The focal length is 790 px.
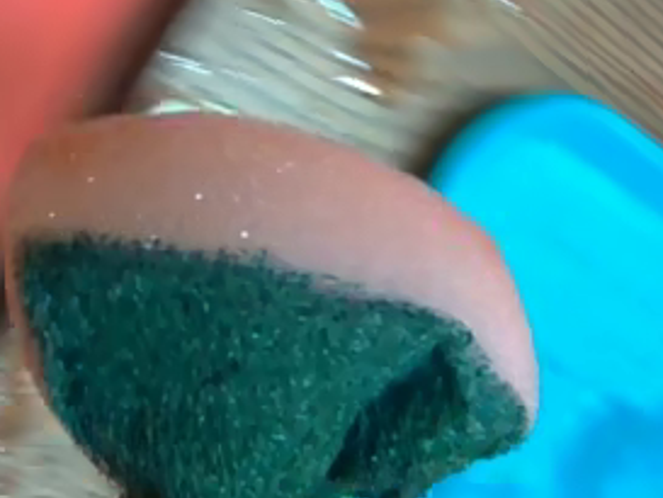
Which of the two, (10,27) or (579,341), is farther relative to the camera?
(579,341)

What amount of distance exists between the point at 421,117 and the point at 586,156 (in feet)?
0.22

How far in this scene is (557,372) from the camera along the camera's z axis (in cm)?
32.2

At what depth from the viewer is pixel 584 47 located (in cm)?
30.2

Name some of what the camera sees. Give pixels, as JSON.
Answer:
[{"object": "sponge", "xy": [248, 389]}]

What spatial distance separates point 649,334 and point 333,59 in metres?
0.17

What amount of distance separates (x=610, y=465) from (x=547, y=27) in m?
0.18

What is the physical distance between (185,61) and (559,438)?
0.21m

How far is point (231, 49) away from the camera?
9.74 inches

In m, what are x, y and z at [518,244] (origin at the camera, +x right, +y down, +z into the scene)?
(0.066, -0.002, 0.302)

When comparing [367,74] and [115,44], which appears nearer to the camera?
[115,44]

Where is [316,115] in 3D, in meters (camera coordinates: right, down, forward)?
(-0.006, -0.044, 0.263)

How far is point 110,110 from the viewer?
0.757ft

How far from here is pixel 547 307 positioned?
313 millimetres

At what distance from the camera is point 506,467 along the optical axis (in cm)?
32.1

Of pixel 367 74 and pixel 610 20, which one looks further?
pixel 610 20

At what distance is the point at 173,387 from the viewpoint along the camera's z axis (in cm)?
7.1

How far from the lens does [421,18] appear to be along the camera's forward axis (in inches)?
10.72
